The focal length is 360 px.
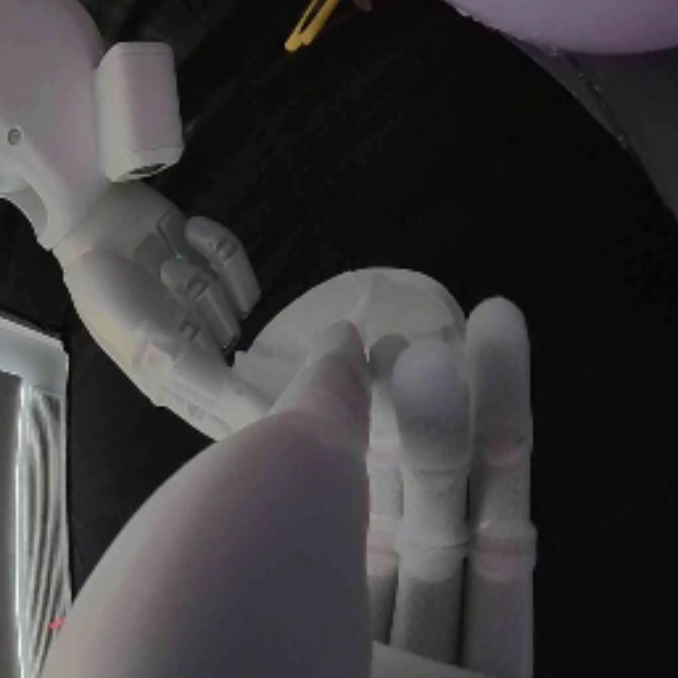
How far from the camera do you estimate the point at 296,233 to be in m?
0.75

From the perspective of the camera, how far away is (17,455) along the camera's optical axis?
3.065 ft

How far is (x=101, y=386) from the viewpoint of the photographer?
1.05 m

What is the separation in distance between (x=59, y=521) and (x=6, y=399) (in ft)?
1.47

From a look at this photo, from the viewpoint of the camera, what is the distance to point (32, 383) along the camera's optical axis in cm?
108.4

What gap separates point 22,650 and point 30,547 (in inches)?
12.31

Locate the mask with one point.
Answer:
(375,320)

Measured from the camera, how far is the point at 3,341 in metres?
1.03

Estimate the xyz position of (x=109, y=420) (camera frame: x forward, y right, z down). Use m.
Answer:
(0.974, -0.732, 0.183)

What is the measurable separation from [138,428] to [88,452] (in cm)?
35.3

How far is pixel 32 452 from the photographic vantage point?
3.244 ft

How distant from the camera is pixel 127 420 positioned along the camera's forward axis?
91.7 cm

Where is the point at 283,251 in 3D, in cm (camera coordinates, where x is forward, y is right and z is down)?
(75.6, -11.3, -15.0)

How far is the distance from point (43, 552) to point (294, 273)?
1.20m

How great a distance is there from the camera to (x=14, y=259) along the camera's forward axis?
972mm
